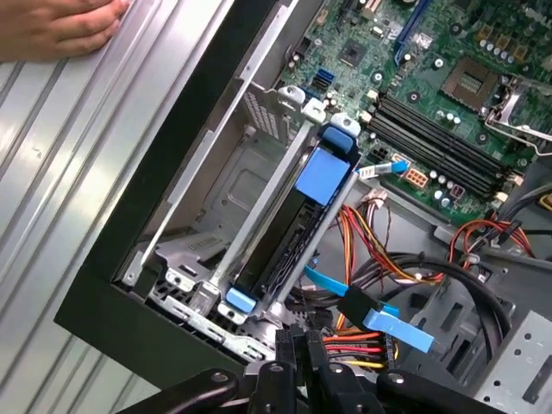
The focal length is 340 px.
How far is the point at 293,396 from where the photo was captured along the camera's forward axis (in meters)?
0.09

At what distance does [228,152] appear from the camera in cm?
32.3

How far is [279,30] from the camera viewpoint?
0.18m

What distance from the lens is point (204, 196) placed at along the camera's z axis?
32.3 cm

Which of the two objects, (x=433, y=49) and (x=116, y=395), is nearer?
(x=433, y=49)

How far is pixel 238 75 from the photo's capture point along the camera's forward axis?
180mm

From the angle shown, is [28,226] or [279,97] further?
[28,226]

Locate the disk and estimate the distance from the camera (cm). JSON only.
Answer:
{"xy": [278, 252], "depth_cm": 19.6}

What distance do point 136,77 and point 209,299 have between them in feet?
0.88

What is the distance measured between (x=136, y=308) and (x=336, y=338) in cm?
10.5

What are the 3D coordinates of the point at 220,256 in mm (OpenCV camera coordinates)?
(-45, 36, 276)

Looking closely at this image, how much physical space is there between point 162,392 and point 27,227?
0.36 meters

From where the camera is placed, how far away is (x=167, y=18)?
0.35 metres

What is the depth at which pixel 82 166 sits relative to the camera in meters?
0.36

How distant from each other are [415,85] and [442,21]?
0.217 ft

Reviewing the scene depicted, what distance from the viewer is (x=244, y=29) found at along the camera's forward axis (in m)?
0.17

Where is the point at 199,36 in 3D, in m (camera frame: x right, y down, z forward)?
(-0.079, -0.182, 0.352)

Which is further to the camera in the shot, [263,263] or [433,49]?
[433,49]
